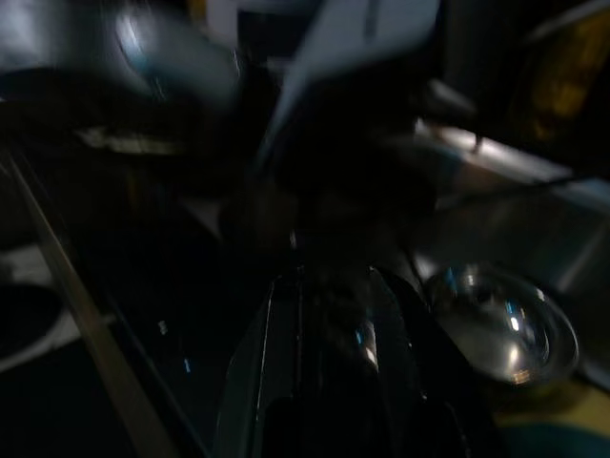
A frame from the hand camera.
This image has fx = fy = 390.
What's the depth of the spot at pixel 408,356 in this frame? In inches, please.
3.0

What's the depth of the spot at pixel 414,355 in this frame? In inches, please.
2.9

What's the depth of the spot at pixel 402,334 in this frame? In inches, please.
3.2

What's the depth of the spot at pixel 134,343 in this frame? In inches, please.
6.7

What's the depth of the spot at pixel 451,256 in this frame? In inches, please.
21.2

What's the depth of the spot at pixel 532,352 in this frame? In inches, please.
15.9

